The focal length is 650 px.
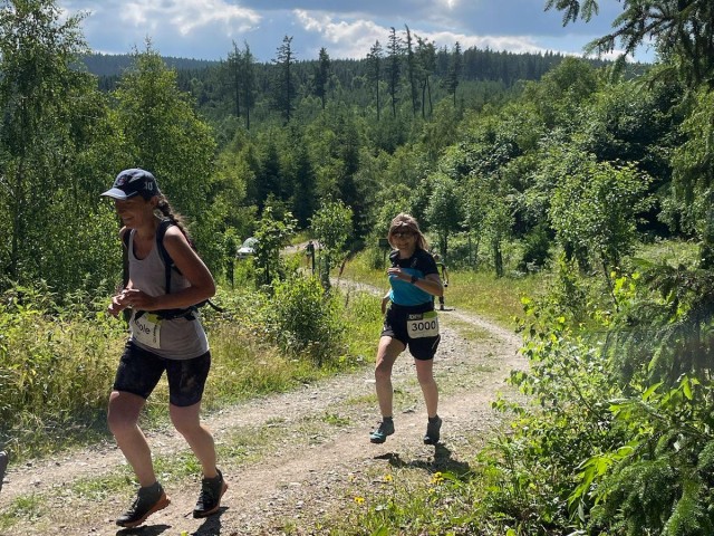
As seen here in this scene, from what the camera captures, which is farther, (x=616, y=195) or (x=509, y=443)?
(x=616, y=195)

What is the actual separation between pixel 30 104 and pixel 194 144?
964 centimetres

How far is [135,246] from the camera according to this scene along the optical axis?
366cm

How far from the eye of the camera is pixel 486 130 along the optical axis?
159 ft

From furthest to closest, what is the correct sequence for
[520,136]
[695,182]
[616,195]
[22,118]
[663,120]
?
[520,136] → [663,120] → [22,118] → [616,195] → [695,182]

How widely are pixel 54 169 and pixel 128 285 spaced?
15.0m

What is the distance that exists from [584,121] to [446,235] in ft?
29.3

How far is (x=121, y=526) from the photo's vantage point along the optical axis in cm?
369

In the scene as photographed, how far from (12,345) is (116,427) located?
323 cm

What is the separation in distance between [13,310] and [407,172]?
4903 cm

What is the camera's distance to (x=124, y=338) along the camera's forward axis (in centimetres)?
730

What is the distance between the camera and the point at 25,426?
548cm

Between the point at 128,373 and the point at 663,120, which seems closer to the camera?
the point at 128,373

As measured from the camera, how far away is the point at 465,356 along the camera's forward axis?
34.2 ft

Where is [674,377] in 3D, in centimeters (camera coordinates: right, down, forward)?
(137, 47, 279)

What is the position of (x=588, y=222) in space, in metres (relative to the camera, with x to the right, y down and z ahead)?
(4.86, -0.95, 13.61)

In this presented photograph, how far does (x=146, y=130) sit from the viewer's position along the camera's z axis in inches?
995

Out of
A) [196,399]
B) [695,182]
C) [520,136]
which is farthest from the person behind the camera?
[520,136]

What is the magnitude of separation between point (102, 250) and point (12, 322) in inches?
518

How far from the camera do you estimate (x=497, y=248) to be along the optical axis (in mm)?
28219

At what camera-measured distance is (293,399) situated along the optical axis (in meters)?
7.47

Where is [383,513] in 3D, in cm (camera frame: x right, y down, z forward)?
(15, 144, 380)

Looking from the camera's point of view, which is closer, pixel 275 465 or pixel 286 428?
pixel 275 465
